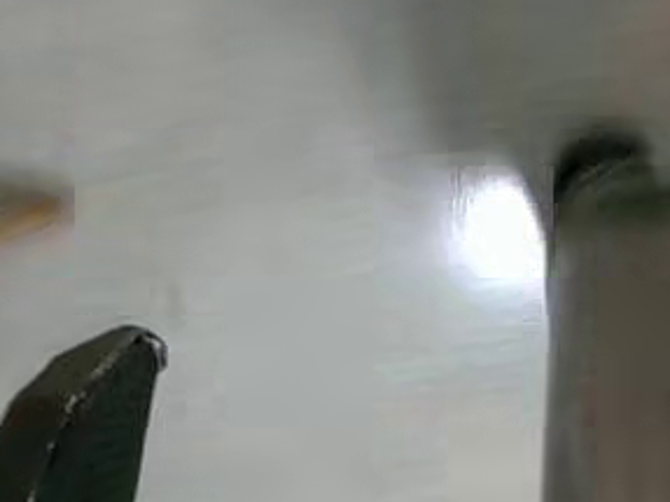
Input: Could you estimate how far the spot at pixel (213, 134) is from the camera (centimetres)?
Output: 65.2 centimetres
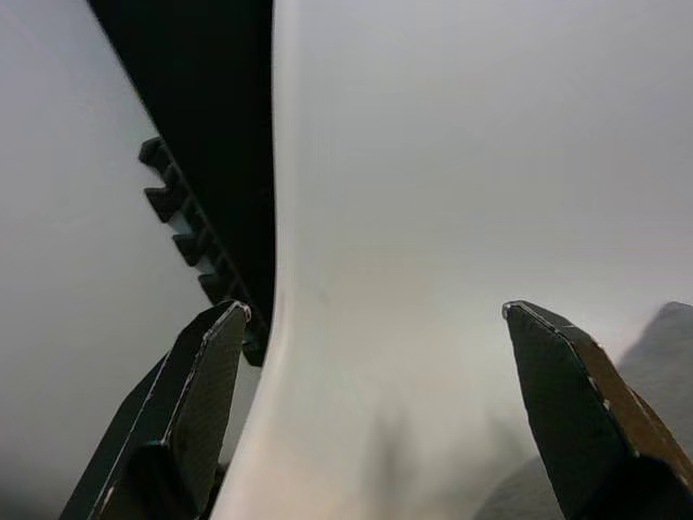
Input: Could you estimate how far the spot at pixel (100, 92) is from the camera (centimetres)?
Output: 38.8 centimetres
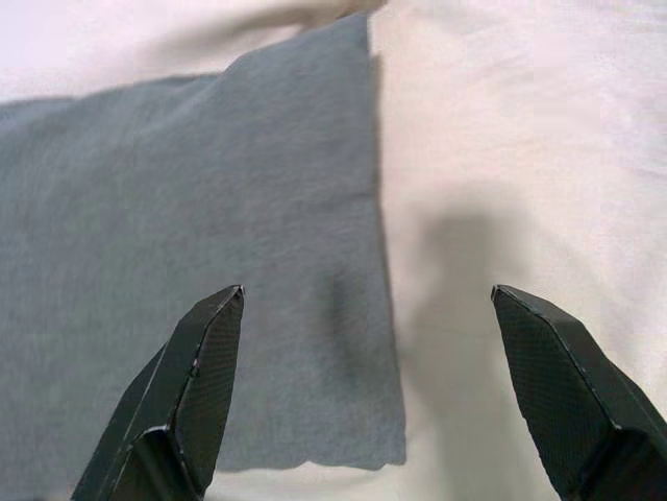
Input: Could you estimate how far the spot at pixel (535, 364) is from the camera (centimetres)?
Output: 9.0 centimetres
